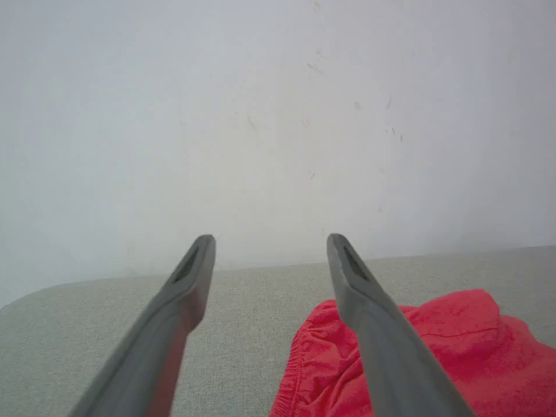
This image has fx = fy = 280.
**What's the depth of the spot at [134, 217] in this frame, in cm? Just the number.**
57.6

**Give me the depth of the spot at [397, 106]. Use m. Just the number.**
0.545

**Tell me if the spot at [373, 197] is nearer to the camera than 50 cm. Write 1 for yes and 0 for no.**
0

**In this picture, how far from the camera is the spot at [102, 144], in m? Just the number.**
0.524

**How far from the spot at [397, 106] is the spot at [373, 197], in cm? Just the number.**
18.4

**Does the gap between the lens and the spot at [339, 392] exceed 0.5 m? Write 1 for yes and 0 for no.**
0

